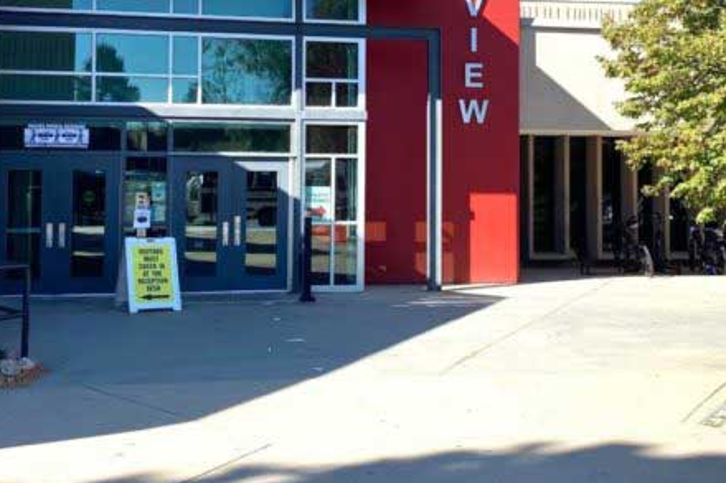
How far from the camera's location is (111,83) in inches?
671

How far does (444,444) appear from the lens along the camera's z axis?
7.34m

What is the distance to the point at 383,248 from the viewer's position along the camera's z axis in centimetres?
1863

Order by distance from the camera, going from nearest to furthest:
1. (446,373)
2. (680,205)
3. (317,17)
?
(446,373)
(317,17)
(680,205)

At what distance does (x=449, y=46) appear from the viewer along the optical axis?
738 inches

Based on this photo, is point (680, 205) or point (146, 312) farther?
point (680, 205)

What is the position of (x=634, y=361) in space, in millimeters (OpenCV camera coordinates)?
(2814, 1242, 10800)

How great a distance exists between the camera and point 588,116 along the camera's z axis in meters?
21.4

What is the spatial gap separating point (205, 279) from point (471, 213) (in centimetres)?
502

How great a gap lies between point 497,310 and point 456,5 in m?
6.34

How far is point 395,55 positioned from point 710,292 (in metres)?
7.01

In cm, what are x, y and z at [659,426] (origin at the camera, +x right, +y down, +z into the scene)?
(222, 138, 784)

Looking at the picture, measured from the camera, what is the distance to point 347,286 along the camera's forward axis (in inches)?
712

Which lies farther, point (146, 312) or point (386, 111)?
point (386, 111)

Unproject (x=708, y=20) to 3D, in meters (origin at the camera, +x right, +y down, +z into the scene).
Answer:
(5.65, -3.60, 16.53)

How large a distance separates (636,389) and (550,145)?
57.9 feet

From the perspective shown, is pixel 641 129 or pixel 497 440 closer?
pixel 497 440

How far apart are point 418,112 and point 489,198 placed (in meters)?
2.08

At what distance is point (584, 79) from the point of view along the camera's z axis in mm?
21300

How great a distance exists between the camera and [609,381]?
9.68m

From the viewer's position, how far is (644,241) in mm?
24068

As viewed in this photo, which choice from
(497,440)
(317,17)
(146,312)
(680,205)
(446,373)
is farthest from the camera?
(680,205)

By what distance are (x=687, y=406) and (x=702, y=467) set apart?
6.44ft
